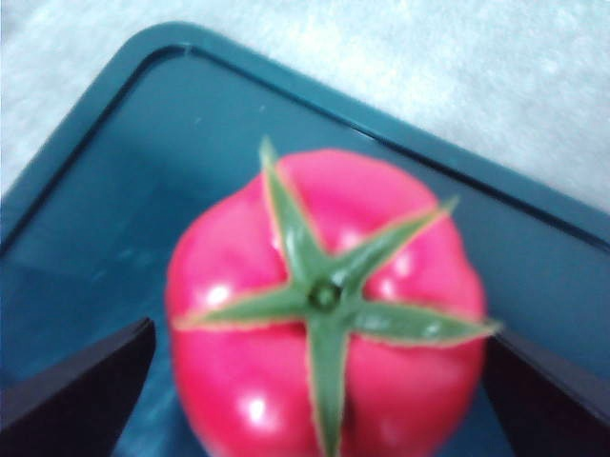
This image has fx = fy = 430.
In this photo, of the tomato at column 324, row 315 and the spot at column 394, row 90, the more distant one is the spot at column 394, row 90.
The depth gap between the spot at column 117, row 369 and the farther spot at column 513, row 298 is 1.6 inches.
The distance from the camera to the spot at column 401, row 37 exceeds that to the spot at column 291, row 219 by 3.8 inches.
The spot at column 493, row 196 has a depth from the camera of 6.1 inches.
Judging by eye, the spot at column 486, row 86 is 6.7 inches from the camera.
The spot at column 493, row 196 and the spot at column 513, row 298 sit about 1.4 inches from each other.
